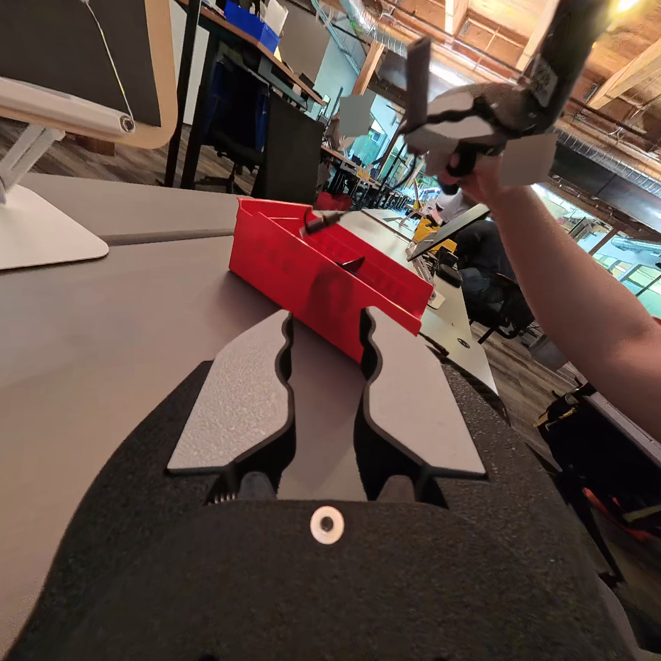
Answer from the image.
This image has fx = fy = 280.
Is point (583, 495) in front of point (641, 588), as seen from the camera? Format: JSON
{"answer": true}
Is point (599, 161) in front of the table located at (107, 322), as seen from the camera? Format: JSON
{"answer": false}
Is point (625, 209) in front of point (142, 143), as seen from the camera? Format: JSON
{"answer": false}
